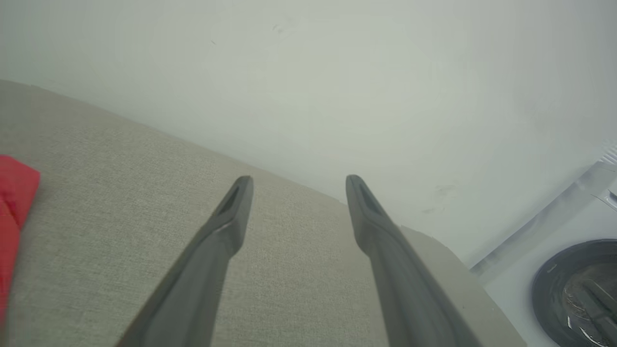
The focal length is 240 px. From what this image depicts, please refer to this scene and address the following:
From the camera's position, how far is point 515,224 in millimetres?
1001

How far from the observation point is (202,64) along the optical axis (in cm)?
52.2

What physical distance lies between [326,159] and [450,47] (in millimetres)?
435

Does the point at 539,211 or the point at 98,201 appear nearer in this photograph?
the point at 98,201

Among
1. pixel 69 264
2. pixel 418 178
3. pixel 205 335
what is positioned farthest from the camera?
pixel 418 178

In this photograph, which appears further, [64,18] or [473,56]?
[473,56]

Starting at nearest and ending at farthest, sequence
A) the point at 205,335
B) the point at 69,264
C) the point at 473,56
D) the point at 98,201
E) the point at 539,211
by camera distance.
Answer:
the point at 205,335
the point at 69,264
the point at 98,201
the point at 473,56
the point at 539,211

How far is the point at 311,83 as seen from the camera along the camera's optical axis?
1.903 ft

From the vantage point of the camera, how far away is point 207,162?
0.412m

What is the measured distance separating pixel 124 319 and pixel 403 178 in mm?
752

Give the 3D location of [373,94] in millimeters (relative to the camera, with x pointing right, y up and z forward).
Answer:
(176, 188, 620)

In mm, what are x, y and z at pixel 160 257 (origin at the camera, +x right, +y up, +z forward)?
(-142, -89, 226)

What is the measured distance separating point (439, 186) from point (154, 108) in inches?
34.95

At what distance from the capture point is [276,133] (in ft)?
2.054

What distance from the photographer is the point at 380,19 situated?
53.7cm

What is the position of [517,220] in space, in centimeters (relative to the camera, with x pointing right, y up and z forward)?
(92.0, -23.9, 99.0)

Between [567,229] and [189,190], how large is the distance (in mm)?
1449

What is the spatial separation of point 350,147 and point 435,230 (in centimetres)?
54.5

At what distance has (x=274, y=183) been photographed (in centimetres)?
46.3

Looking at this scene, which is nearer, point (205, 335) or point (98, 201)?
point (205, 335)

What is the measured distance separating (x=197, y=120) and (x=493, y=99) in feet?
2.747

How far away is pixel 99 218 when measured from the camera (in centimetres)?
22.6

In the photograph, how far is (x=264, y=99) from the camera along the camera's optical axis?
0.579 meters
